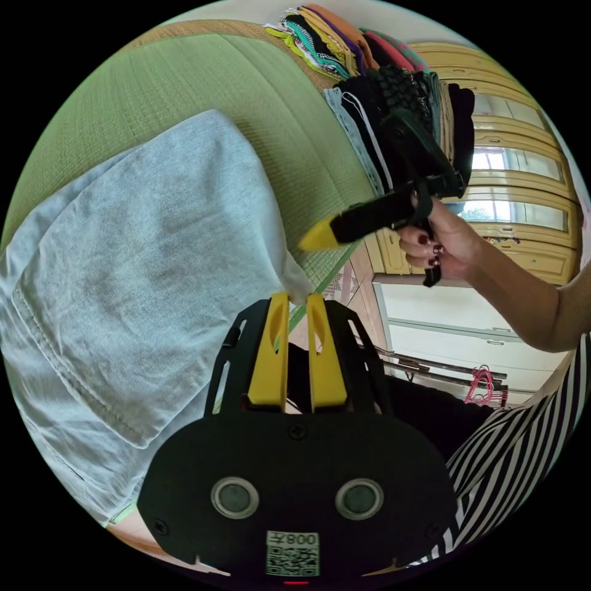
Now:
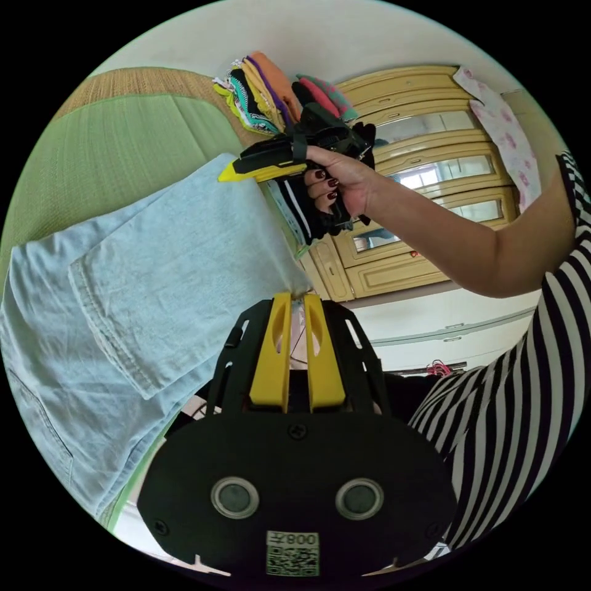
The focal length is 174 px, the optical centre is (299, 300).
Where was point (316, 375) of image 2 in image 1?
on the gripper
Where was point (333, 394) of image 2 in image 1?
on the gripper
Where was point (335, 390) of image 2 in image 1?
on the gripper
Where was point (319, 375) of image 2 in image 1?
on the gripper
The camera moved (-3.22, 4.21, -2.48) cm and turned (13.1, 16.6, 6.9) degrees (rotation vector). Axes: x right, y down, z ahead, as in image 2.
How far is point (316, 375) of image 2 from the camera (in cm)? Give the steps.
Match in image 1: it moves with the camera, so can't triangulate
Depth by eye: about 7.2 cm
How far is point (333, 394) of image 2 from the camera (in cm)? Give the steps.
Match in image 1: it moves with the camera, so can't triangulate
Depth by eye: about 6.4 cm
